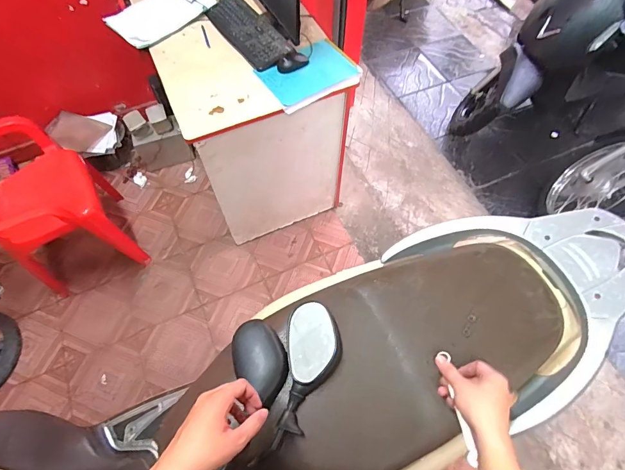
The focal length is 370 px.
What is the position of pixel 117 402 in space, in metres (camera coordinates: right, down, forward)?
(-0.743, 0.637, 1.370)

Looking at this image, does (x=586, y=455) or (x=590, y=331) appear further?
(x=586, y=455)

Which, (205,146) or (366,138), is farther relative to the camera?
(366,138)

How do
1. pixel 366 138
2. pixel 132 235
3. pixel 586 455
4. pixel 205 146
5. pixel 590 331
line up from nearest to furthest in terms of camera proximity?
pixel 590 331 → pixel 205 146 → pixel 586 455 → pixel 132 235 → pixel 366 138

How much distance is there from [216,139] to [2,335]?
1211 mm

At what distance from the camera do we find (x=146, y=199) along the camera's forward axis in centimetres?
177.5

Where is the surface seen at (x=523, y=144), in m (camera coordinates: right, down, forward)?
(1.212, -0.521, 2.163)

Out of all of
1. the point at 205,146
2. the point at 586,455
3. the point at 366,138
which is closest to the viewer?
the point at 205,146

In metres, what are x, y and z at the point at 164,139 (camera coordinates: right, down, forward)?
(-0.704, -0.453, 1.718)

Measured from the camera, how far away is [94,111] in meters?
1.754

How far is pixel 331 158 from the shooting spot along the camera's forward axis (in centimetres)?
143.0

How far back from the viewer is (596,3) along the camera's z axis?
1563 millimetres

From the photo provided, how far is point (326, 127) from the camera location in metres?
1.291

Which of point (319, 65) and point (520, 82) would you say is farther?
point (520, 82)

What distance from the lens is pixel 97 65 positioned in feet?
5.406

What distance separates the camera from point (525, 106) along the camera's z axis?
2104mm

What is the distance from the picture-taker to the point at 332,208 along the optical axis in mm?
1751

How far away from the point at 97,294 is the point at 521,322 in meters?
1.570

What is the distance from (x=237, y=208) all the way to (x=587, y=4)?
167.7cm

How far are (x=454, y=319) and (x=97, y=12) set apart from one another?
1818 millimetres

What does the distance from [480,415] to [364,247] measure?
1.245 meters

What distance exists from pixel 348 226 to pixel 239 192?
59.9 centimetres

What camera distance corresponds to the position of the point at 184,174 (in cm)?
182.0
